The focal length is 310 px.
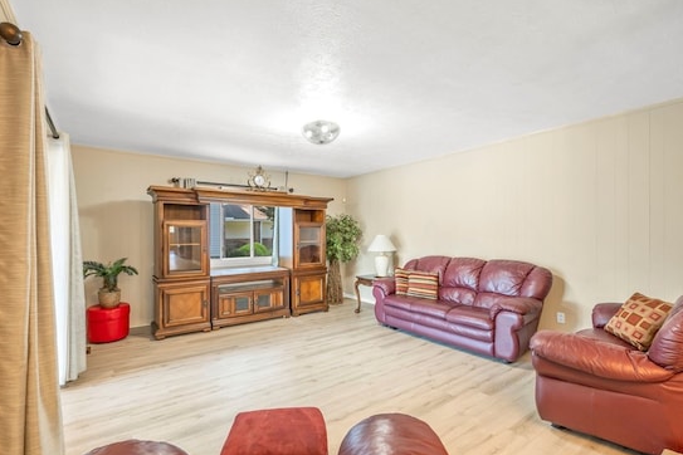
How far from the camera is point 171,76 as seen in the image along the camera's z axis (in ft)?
7.76

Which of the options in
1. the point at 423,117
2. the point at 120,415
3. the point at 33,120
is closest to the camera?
the point at 33,120

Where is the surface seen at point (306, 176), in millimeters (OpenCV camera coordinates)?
(-684, -959, 6084)

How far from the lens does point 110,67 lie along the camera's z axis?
225 cm

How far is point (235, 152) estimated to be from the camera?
177 inches

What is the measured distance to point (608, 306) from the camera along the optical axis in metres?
2.91

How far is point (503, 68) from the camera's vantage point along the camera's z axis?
228 cm

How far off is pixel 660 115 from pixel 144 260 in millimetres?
6095

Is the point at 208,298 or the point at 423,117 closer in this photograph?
the point at 423,117

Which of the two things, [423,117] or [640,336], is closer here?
[640,336]

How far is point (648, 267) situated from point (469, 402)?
2.20m

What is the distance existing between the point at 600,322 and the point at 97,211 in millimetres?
5854

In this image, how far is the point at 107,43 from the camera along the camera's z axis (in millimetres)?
1976

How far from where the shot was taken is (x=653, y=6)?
1.71 m

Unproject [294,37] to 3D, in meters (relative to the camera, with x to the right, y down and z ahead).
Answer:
(-0.28, -1.13, 1.93)

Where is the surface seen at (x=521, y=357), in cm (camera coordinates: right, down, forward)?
(193, 140, 332)

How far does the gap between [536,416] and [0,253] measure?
3.20 m

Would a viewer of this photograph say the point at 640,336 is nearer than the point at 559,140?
Yes

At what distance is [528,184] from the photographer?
382 cm

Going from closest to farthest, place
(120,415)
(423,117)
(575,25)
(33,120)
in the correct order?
(33,120) < (575,25) < (120,415) < (423,117)

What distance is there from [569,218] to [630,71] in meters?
1.59

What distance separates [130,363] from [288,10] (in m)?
3.45

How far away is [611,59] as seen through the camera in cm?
218
